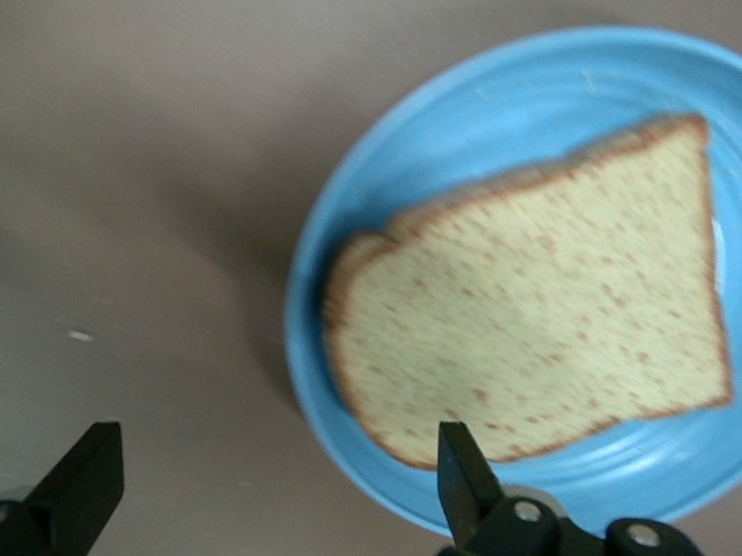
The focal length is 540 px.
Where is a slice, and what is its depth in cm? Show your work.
Location: (536, 307)
Edge pixels: (331, 358), (714, 255)
Size in pixels = sqrt((714 - 331)^2 + (358 - 255)^2) = 397 px
Actual size ≈ 13.8 cm
Distance from the camera = focal length * actual size / size in pixels = 540 * 13.8 / 397 = 18.8 cm
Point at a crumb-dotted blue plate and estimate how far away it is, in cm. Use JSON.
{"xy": [539, 96], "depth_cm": 18.1}
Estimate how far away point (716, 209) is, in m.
0.193
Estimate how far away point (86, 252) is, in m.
0.207
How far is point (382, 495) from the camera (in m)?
0.213
